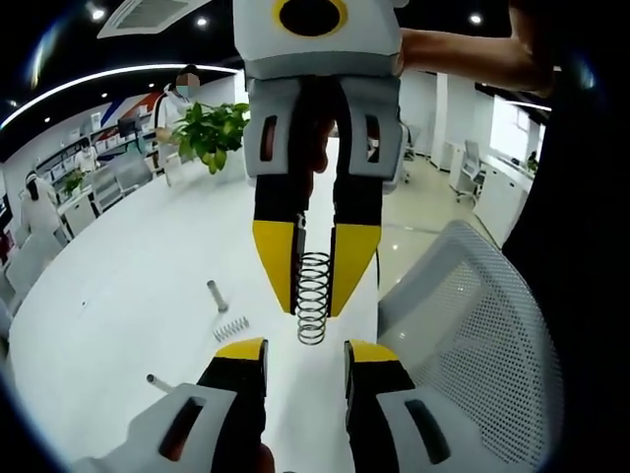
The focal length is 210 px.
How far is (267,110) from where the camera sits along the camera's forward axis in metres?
0.091

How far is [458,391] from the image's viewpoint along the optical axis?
5.78 inches

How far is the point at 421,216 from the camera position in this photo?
2.177 metres

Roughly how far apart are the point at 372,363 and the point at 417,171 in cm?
448.0

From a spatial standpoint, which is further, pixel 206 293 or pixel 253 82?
pixel 206 293

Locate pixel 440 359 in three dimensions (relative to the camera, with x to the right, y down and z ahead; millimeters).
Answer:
(161, 141, 192)

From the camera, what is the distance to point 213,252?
39.2 cm

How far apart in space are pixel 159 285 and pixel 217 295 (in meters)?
0.163

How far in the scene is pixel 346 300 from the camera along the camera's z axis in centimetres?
9.6

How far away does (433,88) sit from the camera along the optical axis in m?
3.411

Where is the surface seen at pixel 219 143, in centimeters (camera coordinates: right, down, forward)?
(-30.8, -34.5, 59.8)

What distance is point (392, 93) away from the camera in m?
0.080

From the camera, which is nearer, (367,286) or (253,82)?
(253,82)

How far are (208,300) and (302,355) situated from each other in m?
0.173

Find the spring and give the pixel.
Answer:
(313, 296)

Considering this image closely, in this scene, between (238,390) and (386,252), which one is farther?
(386,252)

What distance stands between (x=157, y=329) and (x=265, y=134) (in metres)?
0.317

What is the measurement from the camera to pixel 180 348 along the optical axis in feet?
0.728
